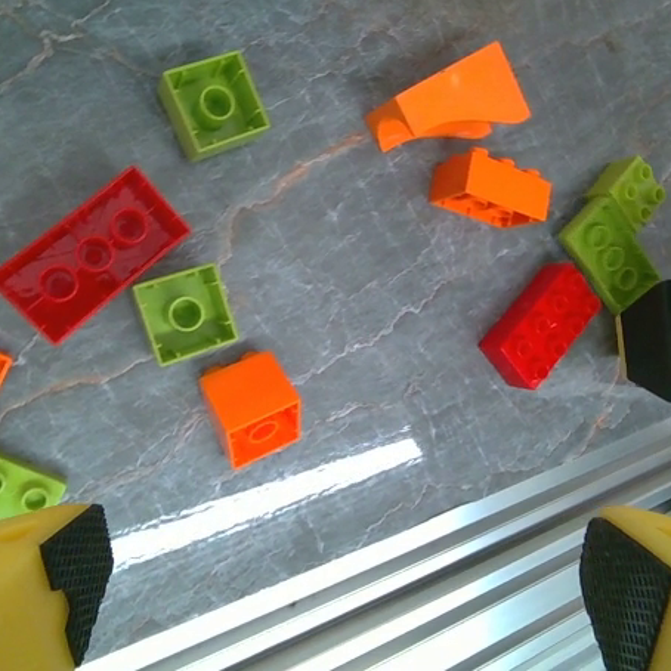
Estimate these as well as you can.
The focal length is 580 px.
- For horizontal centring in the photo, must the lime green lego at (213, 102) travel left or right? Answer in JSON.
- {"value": "right"}
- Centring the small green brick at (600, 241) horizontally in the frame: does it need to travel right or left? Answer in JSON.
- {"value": "left"}
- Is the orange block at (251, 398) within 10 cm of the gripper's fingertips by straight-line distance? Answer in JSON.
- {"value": false}
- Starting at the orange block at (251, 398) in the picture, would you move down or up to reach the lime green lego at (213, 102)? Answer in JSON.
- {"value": "up"}
